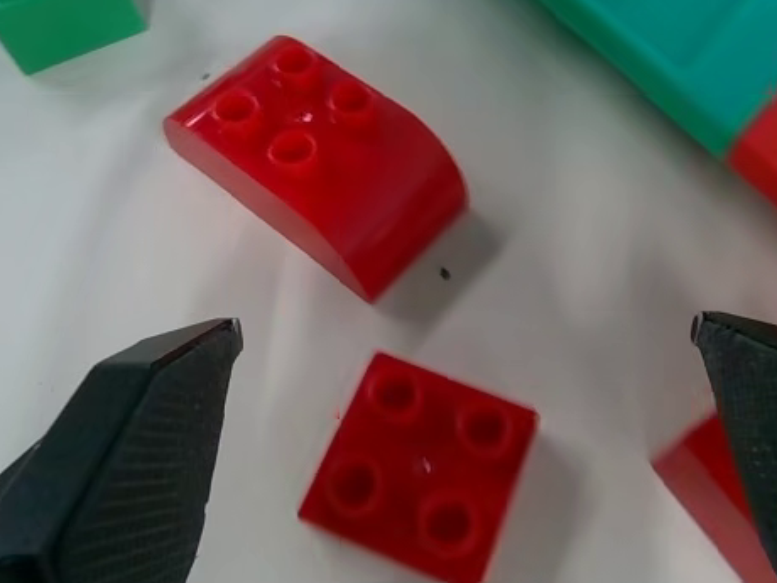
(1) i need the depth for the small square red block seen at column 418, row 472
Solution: 10.8 cm
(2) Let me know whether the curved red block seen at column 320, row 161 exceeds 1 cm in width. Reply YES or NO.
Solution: YES
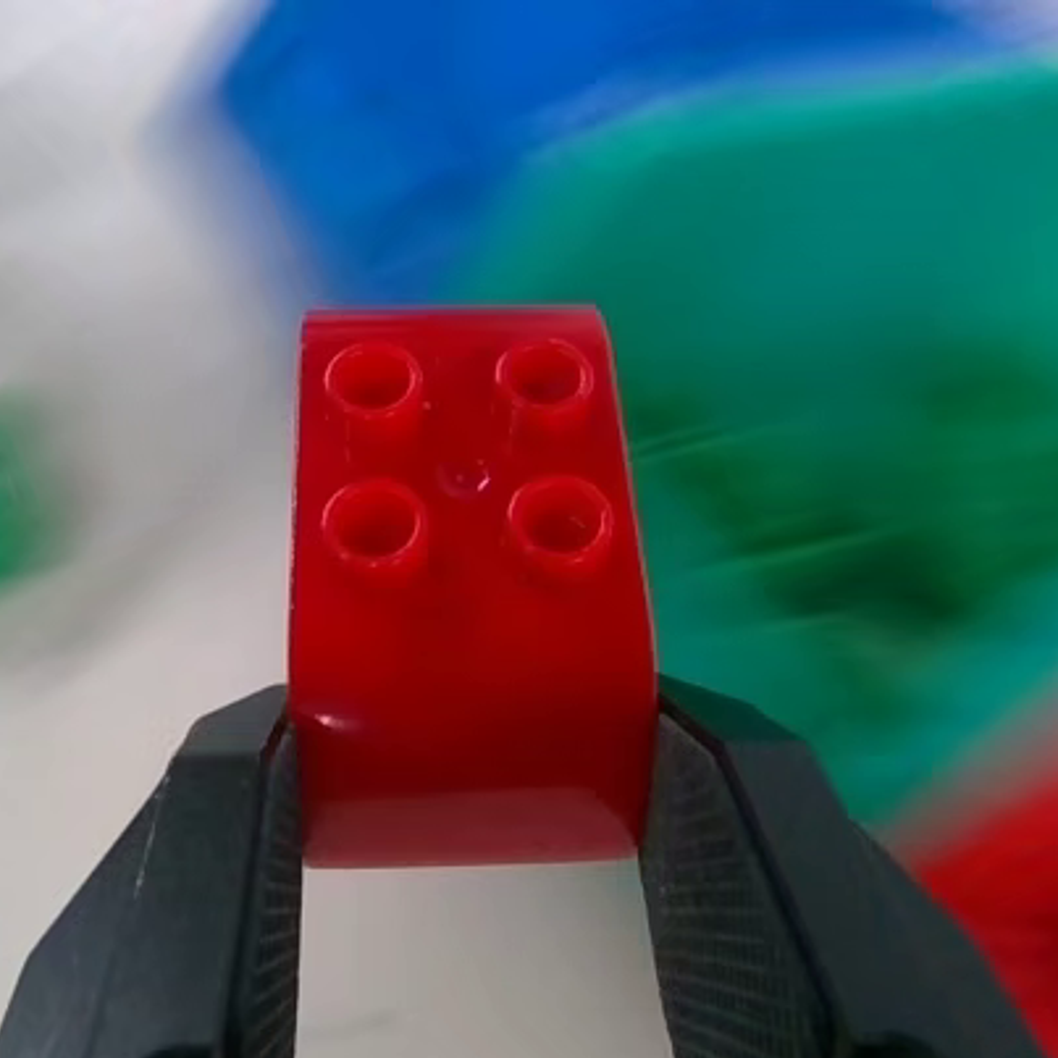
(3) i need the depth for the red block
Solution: 9.0 cm
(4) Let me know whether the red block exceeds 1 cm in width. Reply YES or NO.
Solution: YES
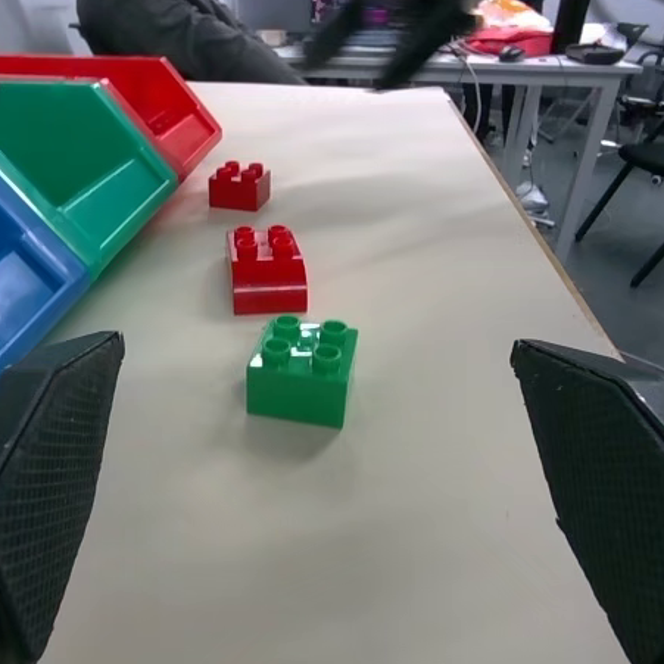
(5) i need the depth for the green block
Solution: 18.4 cm
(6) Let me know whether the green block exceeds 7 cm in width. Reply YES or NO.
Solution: NO
